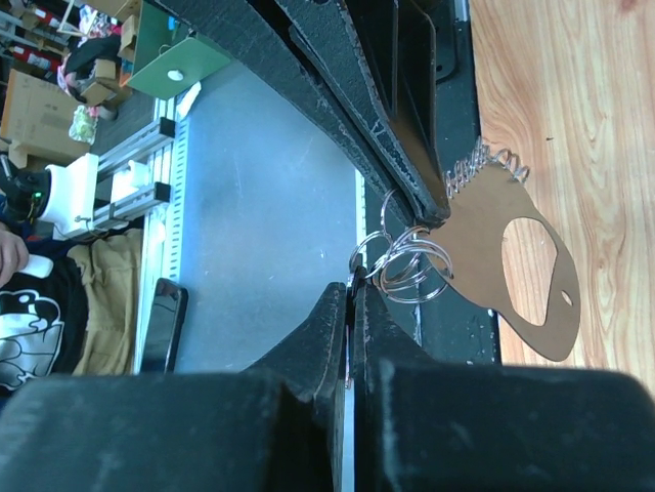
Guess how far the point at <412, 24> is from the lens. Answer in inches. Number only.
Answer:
6.2
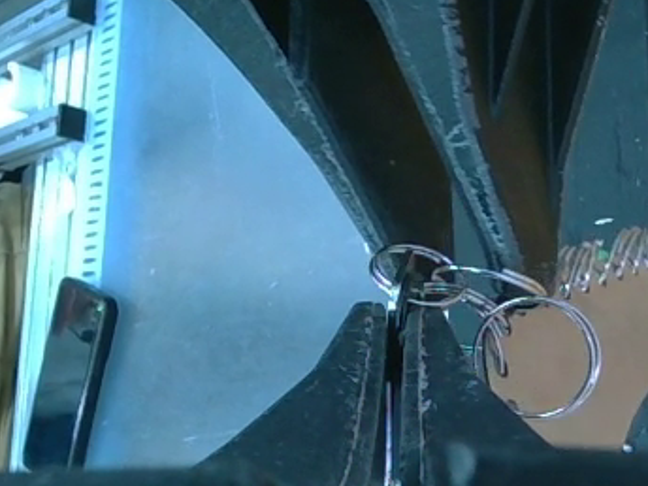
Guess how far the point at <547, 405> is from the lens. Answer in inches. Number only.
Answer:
6.4
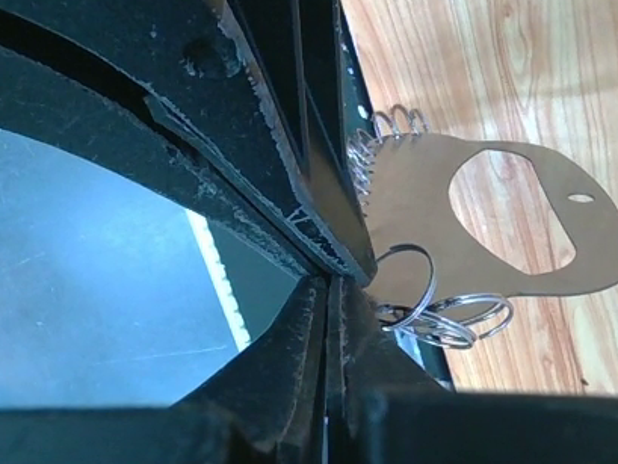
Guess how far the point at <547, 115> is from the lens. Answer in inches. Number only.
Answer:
11.4
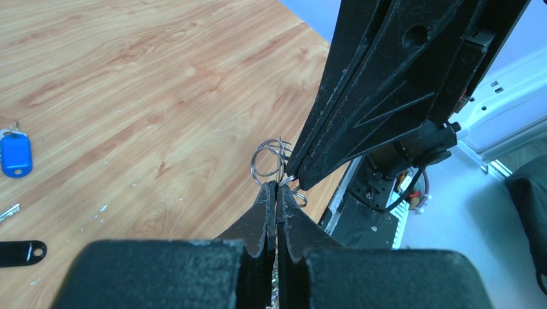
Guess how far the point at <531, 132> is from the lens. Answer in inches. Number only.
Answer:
24.3
